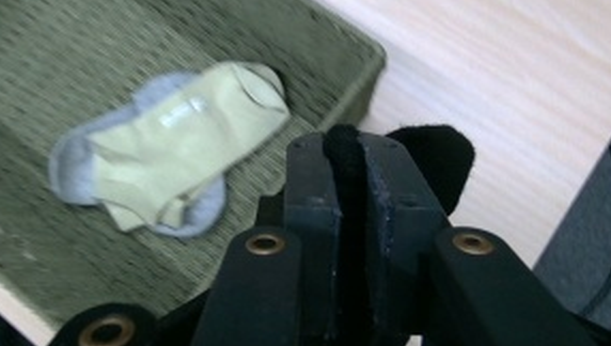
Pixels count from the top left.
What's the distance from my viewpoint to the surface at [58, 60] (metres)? I'd say 0.426 metres.
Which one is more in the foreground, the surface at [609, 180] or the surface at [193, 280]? the surface at [193, 280]
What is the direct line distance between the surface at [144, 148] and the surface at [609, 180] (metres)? About 1.005 metres.
